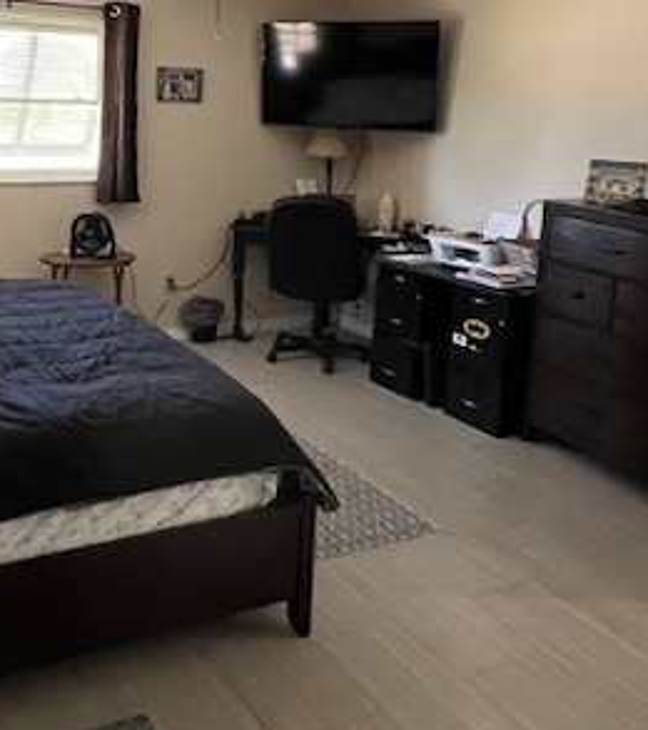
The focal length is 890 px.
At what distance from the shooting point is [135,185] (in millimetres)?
5256

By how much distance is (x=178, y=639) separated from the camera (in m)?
2.62

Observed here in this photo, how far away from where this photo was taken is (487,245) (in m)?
4.73

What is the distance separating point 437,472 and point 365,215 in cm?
254

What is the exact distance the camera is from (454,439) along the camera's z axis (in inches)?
176

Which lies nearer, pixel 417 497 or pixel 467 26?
pixel 417 497

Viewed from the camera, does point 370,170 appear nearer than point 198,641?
No

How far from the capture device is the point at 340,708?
2390mm

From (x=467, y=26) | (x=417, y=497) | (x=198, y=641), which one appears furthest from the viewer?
(x=467, y=26)

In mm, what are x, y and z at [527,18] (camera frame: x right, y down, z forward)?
(1010, -1791, 4897)

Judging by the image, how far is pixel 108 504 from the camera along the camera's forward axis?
2.28m

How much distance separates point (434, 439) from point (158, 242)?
7.29 feet

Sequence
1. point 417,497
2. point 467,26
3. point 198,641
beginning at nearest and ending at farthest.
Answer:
point 198,641 < point 417,497 < point 467,26

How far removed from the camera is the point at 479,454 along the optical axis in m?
4.31

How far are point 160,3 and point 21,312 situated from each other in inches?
108

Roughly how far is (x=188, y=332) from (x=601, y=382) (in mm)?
2640

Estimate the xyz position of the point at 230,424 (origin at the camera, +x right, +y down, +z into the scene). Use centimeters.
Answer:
(-27, 17, 247)

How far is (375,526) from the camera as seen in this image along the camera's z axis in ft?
11.4

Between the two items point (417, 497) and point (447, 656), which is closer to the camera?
point (447, 656)

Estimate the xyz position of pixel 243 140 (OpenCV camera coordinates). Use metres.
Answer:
(-0.55, -1.44, 5.76)

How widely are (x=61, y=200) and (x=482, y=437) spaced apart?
8.96ft

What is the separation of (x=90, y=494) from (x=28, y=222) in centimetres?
326

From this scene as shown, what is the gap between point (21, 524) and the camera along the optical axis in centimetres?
215
